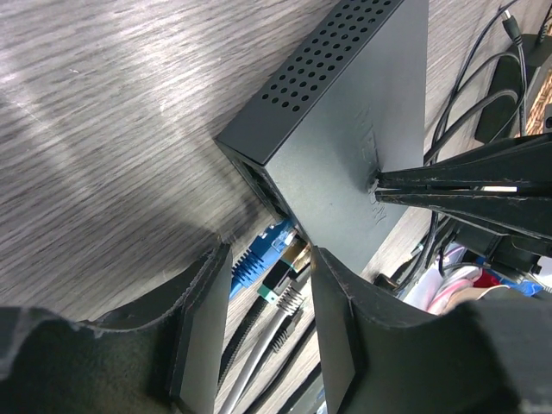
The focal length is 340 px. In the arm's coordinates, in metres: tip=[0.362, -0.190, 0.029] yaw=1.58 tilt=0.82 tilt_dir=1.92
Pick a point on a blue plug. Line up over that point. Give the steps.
Blue plug: at (265, 250)
Spot straight below the gripper: (264, 247)
Gap right in the picture ≈ -0.001 m
Gap up in the picture ≈ -0.001 m
Picture right, in the arm's axes = (cos(yaw), sin(yaw)) = (cos(1.58), sin(1.58)) = (-0.009, 1.000)
Picture up, in the arm's axes = (-sin(yaw), cos(yaw)) = (-1.000, -0.009)
Move = gap right × picture right + gap up × picture up = -0.001 × (-0.009, 1.000) + (-0.001) × (-1.000, -0.009) = (0.001, -0.001) m
New position = tip + move = (0.362, -0.190) + (0.001, -0.001) = (0.363, -0.191) m
Distance to move = √(0.001² + (-0.001)²) = 0.001 m
Lined up already (within 0.02 m)? 0.001 < 0.02, so yes
